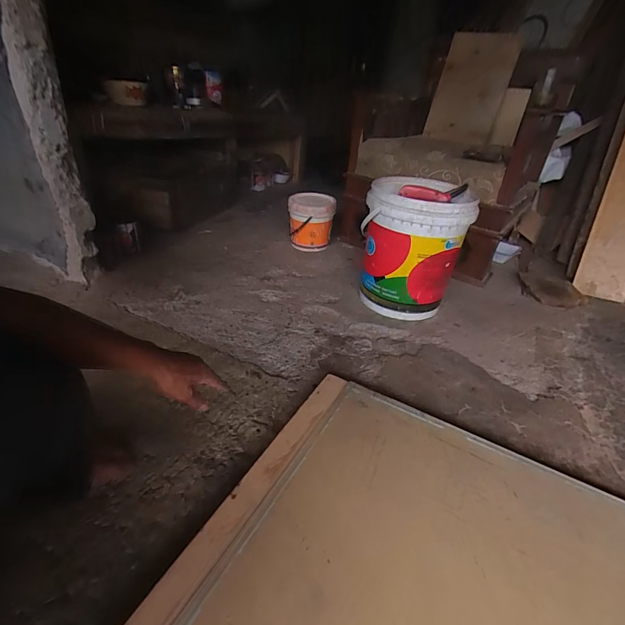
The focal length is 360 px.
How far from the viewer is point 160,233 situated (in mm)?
1529

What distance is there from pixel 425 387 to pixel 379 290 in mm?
350

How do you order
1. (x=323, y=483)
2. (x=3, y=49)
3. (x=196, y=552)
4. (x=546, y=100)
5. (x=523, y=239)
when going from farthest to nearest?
1. (x=523, y=239)
2. (x=546, y=100)
3. (x=3, y=49)
4. (x=323, y=483)
5. (x=196, y=552)

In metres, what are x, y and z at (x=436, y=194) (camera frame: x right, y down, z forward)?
(0.369, -0.351, 1.062)

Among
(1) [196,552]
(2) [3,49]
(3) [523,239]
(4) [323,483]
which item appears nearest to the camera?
(1) [196,552]

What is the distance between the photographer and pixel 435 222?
918 millimetres

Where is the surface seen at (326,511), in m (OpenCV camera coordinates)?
(0.021, 0.303, 0.544)

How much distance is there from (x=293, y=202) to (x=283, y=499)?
45.16 inches

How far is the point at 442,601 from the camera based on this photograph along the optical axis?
46.6cm

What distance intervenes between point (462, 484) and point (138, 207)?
148.0 centimetres

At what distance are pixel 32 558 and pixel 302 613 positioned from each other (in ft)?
1.279

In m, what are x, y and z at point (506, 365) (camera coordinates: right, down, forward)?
(0.523, 0.142, 0.965)

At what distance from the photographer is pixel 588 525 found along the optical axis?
1.812 feet

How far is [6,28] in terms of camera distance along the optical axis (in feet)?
2.583

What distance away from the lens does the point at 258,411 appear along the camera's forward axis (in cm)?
75.7

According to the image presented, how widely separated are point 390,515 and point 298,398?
0.313m

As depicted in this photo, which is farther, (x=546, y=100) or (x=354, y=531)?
(x=546, y=100)

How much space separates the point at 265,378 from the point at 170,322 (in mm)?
360

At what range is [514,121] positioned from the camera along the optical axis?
5.026 feet

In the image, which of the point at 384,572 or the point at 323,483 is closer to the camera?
the point at 384,572

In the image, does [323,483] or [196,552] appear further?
[323,483]

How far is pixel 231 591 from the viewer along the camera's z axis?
454 millimetres

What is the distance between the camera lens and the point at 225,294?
1157 millimetres
